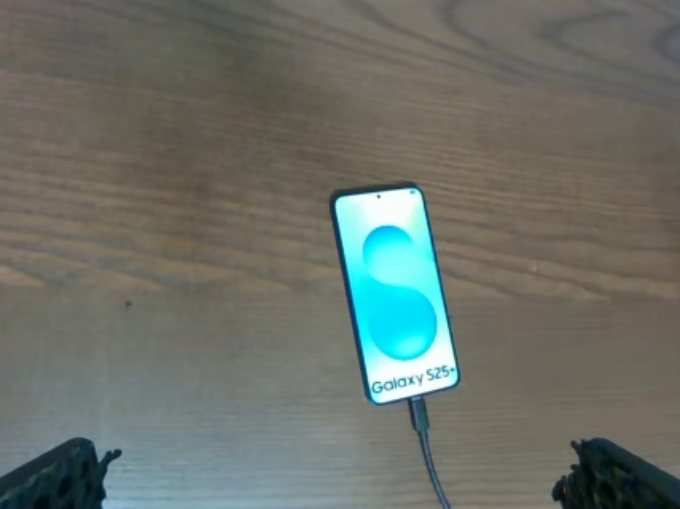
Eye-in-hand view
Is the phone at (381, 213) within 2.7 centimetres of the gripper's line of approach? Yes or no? no
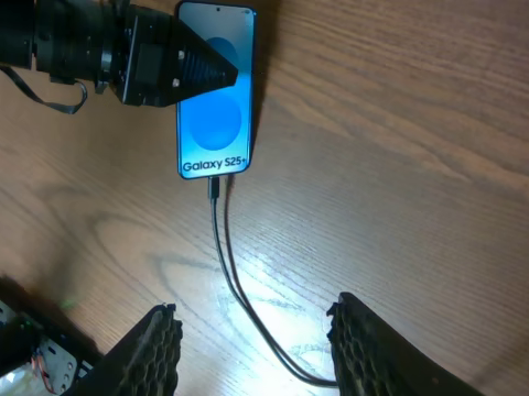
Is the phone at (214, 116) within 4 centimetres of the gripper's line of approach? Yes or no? yes
